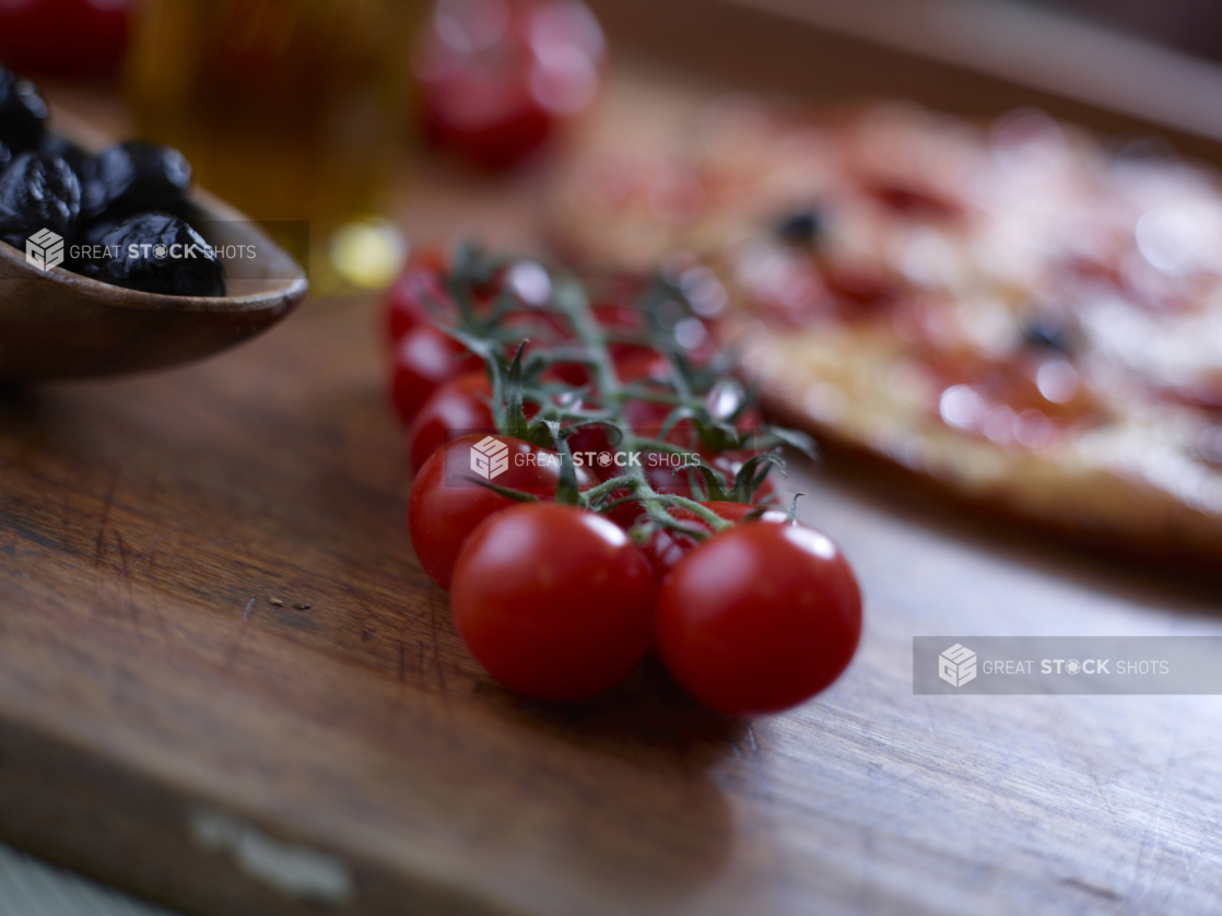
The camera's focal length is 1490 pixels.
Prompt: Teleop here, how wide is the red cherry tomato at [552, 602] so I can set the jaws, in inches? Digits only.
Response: 1.1

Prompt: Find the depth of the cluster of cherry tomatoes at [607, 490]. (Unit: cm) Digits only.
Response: 23.0

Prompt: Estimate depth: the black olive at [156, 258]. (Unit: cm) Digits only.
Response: 24.2

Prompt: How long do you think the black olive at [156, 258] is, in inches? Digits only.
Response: 0.9

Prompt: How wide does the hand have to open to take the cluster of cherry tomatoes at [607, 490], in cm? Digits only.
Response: 6.0

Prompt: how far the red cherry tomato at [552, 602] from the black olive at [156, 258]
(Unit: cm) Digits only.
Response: 8.8

